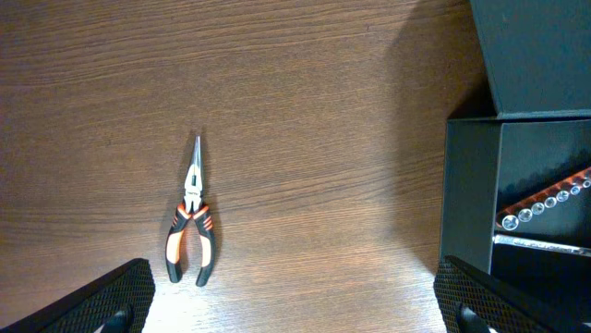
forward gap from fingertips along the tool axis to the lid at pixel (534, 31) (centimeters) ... 20.2
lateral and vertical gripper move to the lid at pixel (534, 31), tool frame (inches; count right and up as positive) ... (7.8, 2.5)
